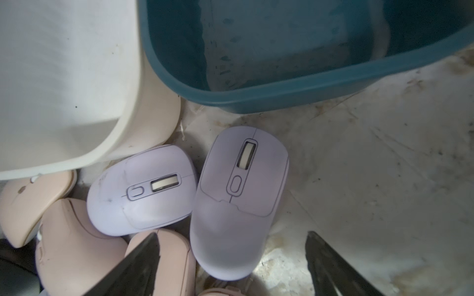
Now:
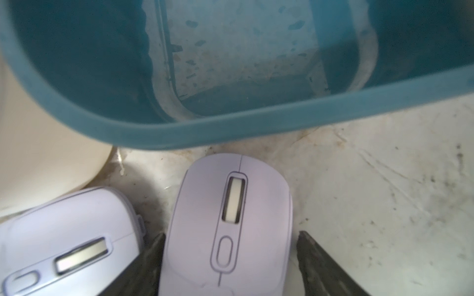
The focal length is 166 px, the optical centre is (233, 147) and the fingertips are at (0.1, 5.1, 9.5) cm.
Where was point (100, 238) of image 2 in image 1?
[174, 174]
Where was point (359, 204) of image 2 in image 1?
[365, 170]
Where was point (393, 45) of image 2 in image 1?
[404, 32]
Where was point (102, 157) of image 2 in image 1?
[173, 125]
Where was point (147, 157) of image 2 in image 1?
[200, 128]
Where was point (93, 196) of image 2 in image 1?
[169, 149]
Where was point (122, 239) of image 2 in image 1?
[187, 177]
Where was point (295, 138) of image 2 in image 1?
[313, 115]
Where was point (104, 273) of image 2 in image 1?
[177, 195]
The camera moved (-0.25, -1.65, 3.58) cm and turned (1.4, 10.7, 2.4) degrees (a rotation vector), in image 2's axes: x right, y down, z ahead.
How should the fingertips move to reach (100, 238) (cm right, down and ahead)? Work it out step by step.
In image 1: (174, 174)
Lens distortion: small
Without the rotation = (174, 174) rotated by (-1.4, -10.7, -2.4) degrees = (137, 184)
Disparity in y = 184 - 238 = -54 px
Pixels from centre = 184 - 147 = 37 px
Depth = (focal length * move down - pixels from centre * move ahead) / disparity = (166 * (-1.65) - 37 * 3.58) / (-54) = (-273.9 - 132.46) / (-54) = -406.36 / (-54) = 7.5 cm
Right of the camera ~ -6.0 cm
Down from the camera ~ 3.9 cm
Offset = (right, down, depth) - fingertips = (-6.0, 3.9, 7.5) - (0.1, 5.1, 9.5) = (-6.1, -1.2, -2.0) cm
Between the fingers? no
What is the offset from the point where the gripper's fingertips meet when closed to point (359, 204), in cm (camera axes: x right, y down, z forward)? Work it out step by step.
In image 1: (365, 170)
Lens distortion: small
Without the rotation = (365, 170) rotated by (-1.4, -10.7, -2.4) degrees = (322, 167)
Disparity in x = 322 - 359 = -37 px
Pixels from centre = 322 - 233 = 89 px
Depth = (focal length * move right - pixels from centre * move ahead) / disparity = (166 * (-0.25) - 89 * 3.58) / (-37) = (-41.5 - 318.62) / (-37) = -360.12 / (-37) = 9.7 cm
Right of the camera = (x - centre x) * depth / focal length = (359 - 233) * 9.7 / 166 = 7.4 cm
Down from the camera = (y - centre y) * depth / focal length = (204 - 147) * 9.7 / 166 = 3.3 cm
Offset = (right, down, depth) - fingertips = (7.4, 3.3, 9.7) - (0.1, 5.1, 9.5) = (7.3, -1.8, 0.2) cm
Between the fingers? no
